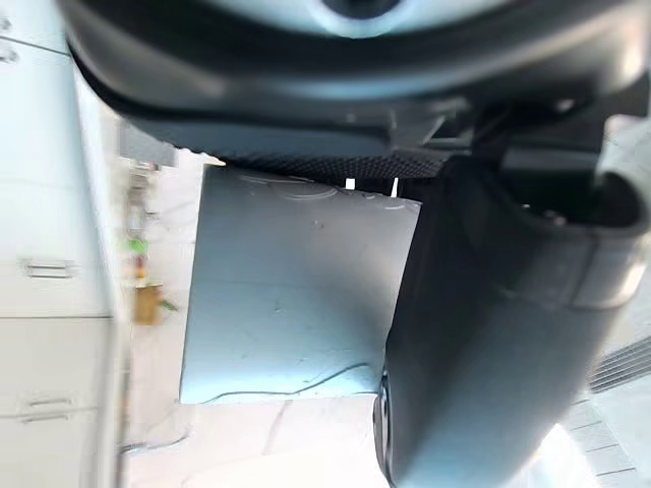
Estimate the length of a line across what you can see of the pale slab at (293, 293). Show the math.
True span ≈ 5.8 cm
Edge pixels: (276, 394), (313, 182)
Apparent span = sqrt((313 - 276)^2 + (394 - 182)^2) = 215 px
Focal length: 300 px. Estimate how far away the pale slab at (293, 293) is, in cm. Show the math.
Distance from the camera = focal length * true span / apparent span = 300 * 5.8 / 215 = 8.1 cm
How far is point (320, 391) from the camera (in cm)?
8.0
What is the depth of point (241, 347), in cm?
7.7
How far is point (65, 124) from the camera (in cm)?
74.5
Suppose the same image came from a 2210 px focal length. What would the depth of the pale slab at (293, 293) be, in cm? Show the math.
Distance from the camera = focal length * true span / apparent span = 2210 * 5.8 / 215 = 59.6 cm
